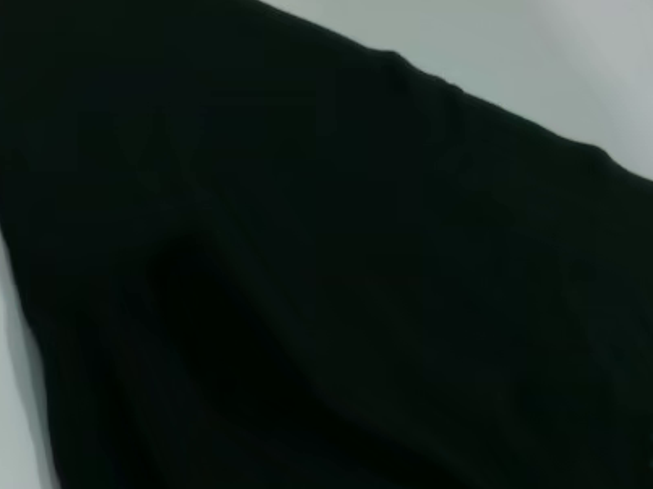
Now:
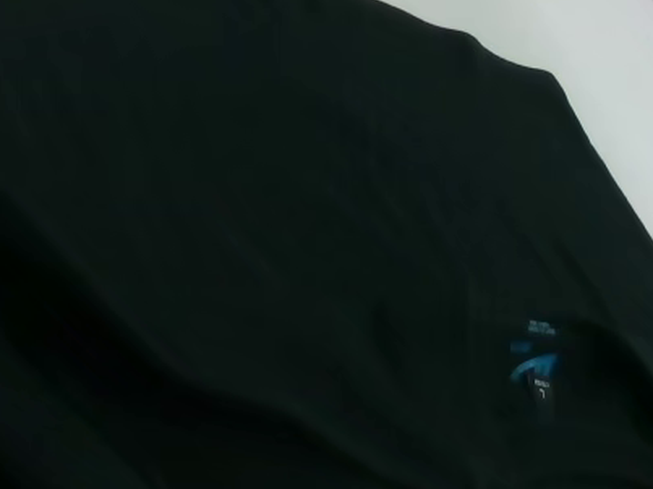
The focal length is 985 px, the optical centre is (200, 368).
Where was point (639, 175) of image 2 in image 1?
out of view
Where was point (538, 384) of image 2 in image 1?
out of view
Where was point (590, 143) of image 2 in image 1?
out of view
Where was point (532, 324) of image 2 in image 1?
out of view
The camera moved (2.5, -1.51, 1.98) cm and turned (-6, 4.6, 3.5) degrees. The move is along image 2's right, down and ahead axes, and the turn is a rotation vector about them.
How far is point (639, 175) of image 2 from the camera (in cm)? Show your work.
In image 1: out of view, so can't triangulate
Depth ≈ 65.3 cm
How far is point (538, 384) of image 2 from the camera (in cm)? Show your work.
In image 1: out of view, so can't triangulate
Depth ≈ 39.8 cm
